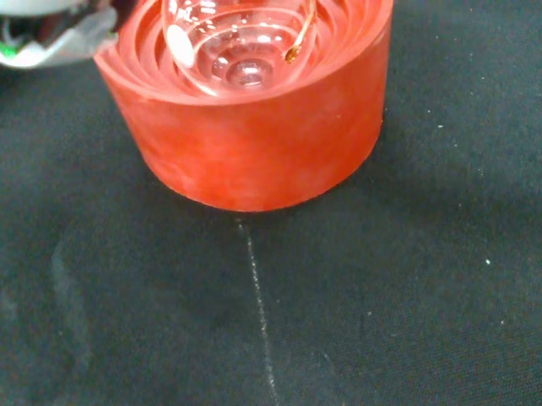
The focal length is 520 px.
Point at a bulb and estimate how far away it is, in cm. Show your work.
Location: (234, 46)
Opposite edges: (168, 48), (312, 48)
Size in pixels = 312 - 168 = 144 px
Actual size ≈ 4.5 cm
Depth = focal length * actual size / size in pixels = 520 * 4.5 / 144 = 16.2 cm
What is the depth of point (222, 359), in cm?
14.5
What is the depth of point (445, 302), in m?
0.147
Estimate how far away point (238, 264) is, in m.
0.161
